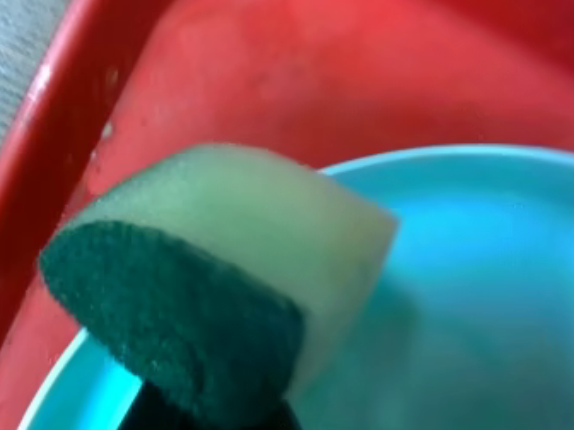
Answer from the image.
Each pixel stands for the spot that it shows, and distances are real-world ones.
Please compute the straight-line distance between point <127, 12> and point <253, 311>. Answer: around 7.0cm
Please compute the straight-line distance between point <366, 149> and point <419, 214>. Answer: around 1.8cm
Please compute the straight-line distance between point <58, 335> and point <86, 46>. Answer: around 6.3cm
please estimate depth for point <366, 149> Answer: around 12.5cm
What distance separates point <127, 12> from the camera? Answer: around 10.6cm
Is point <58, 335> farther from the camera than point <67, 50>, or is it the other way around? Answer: point <58, 335>
